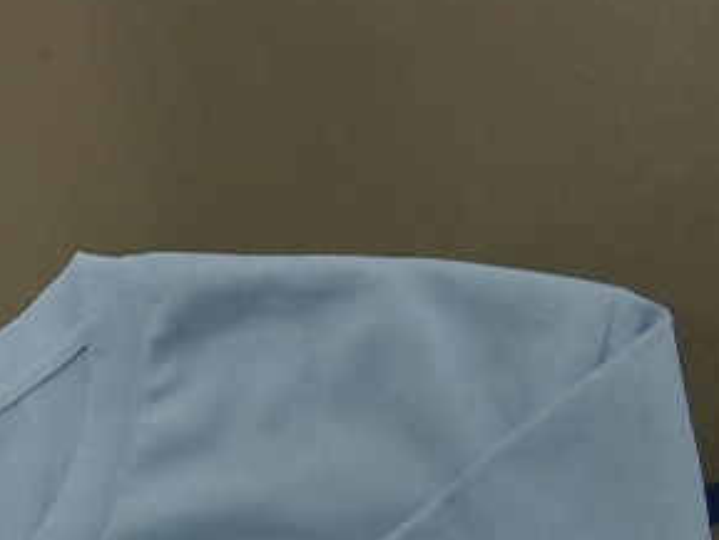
### what depth is pixel 513,11 at
Depth: 33.3 cm.

### Range to pixel 376,332?
About 31.9 cm.

### Does pixel 235,68 appear closer to the camera than pixel 623,302 in this picture?
no

### camera to pixel 354,416 distance pls
I'd say 31.6 cm.

